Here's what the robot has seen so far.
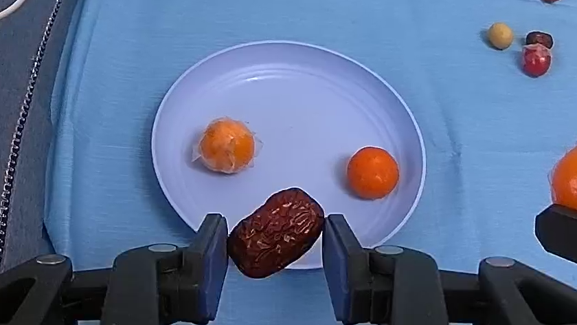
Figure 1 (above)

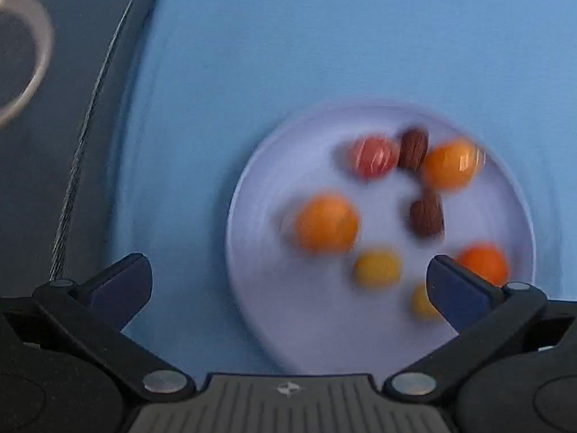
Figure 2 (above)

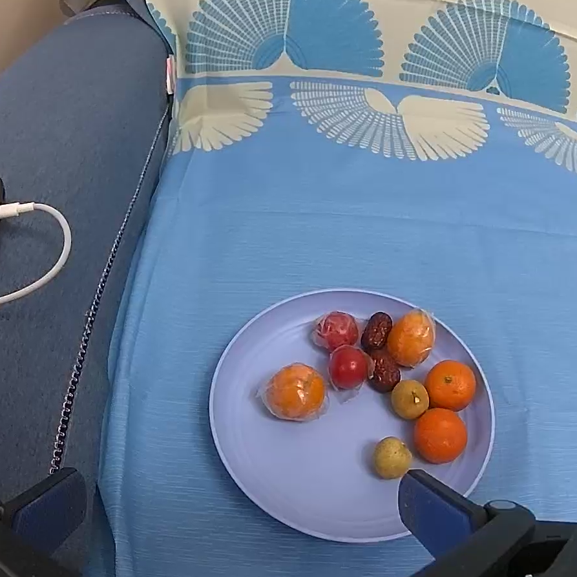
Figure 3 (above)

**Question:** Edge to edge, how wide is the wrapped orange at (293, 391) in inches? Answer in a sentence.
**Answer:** The wrapped orange at (293, 391) is approximately 1.6 inches in width.

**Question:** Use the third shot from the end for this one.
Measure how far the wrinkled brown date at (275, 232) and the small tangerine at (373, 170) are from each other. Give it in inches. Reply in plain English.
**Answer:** Straight-line distance, the wrinkled brown date at (275, 232) to the small tangerine at (373, 170): 8.5 inches.

